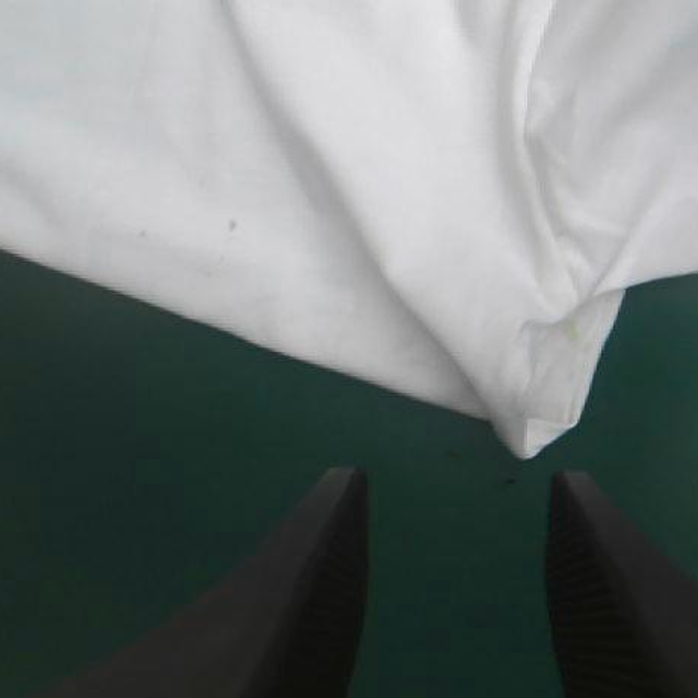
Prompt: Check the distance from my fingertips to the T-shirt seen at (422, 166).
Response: 0.110 m

